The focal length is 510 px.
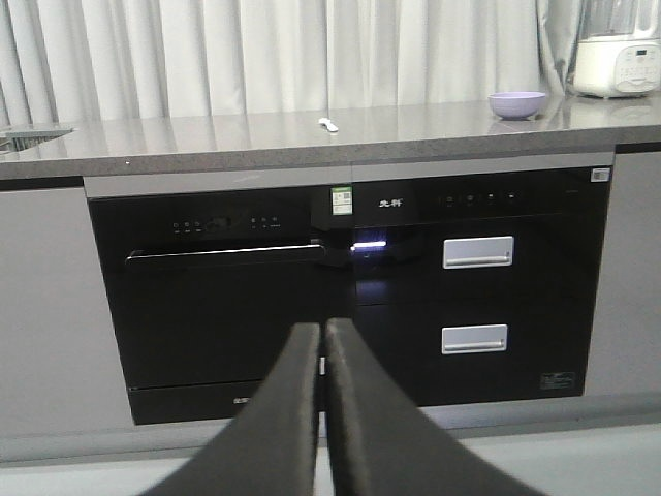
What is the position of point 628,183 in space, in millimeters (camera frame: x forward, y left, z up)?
(1132, -676, 96)

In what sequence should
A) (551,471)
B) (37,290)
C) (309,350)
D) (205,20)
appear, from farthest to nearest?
(205,20) > (551,471) > (37,290) > (309,350)

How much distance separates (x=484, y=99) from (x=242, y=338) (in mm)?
1098

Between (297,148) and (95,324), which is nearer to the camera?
(297,148)

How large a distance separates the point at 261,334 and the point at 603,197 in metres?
0.831

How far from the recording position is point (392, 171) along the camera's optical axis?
109.5 cm

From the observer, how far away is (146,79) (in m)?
1.679

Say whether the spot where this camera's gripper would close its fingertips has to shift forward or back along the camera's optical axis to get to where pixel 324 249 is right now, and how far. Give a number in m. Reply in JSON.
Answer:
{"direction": "forward", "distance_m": 1.024}

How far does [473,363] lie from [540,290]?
24.0 cm

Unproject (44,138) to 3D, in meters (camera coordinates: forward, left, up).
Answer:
(1.564, 0.822, 0.266)

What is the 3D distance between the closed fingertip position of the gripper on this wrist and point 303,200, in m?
0.994

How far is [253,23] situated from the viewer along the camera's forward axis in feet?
5.269

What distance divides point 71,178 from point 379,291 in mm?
721

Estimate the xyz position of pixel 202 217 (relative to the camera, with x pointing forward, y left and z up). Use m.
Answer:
(1.157, 0.259, 0.021)

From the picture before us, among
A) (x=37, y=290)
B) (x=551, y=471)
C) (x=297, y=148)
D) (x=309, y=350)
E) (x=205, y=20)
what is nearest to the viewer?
(x=309, y=350)

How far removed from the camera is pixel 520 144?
3.567 ft

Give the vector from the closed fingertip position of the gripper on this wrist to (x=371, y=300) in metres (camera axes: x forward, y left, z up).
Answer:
(1.084, -0.124, -0.141)

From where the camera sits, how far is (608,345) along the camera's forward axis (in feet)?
4.316

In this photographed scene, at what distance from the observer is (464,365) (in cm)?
128.5

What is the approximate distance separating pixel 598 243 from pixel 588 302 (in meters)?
0.155

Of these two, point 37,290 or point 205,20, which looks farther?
point 205,20

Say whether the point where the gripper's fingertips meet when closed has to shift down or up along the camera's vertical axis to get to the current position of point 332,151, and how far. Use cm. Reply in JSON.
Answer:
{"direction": "up", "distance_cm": 18.8}

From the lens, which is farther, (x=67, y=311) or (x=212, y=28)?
(x=212, y=28)

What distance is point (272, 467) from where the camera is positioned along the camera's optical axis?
0.212 feet

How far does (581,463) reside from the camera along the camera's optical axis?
1.288 m

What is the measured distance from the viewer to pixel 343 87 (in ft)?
5.508

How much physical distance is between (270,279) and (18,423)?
77.4 cm
